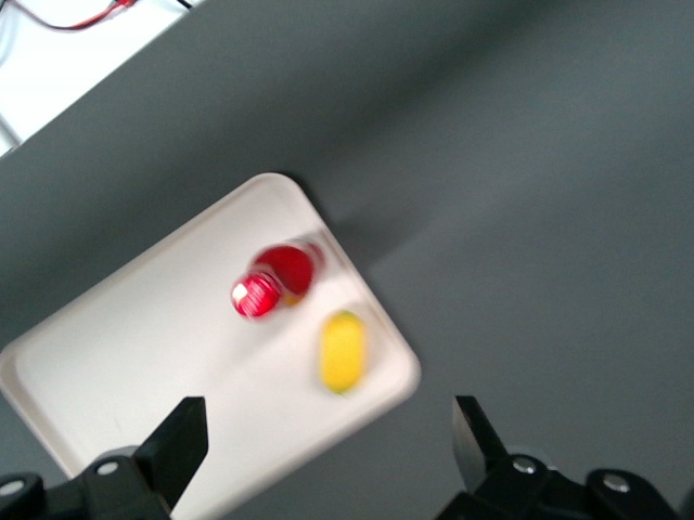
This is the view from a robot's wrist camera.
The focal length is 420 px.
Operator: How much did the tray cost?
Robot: I can't tell its price from the photo.
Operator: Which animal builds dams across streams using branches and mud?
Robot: The beaver
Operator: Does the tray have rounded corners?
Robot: Yes, its corners are rounded.
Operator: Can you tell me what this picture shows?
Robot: A blurry view from above shows a pale tray on a dark grey surface, holding a red bottle-like item and a yellow oblong object, with black gripper fingers at the bottom edge.
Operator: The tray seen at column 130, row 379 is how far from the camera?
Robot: Roughly 43.8 cm
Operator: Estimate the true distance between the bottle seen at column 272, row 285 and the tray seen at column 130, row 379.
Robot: Roughly 25.2 cm
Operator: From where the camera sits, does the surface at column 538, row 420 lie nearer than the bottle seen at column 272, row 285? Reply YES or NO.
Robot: NO
